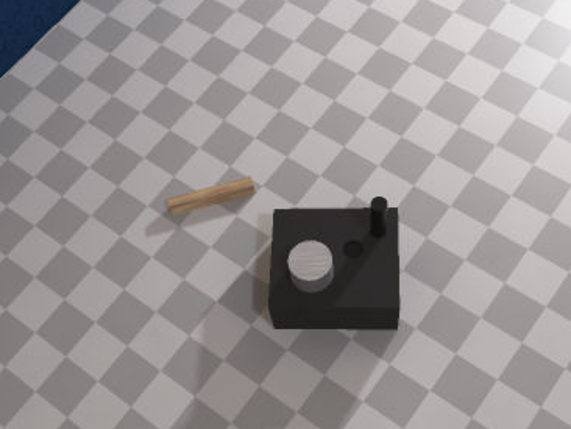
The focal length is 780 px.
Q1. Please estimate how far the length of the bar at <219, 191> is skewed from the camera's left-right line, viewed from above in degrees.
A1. 14

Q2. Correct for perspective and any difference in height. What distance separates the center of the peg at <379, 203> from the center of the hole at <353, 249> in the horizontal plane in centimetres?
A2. 2.6

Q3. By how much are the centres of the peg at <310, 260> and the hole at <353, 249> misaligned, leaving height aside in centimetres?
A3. 3.9

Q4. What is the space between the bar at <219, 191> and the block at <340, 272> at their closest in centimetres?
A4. 4.9

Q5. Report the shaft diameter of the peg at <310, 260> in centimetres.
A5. 3.4

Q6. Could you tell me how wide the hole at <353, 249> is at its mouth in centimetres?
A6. 1.7

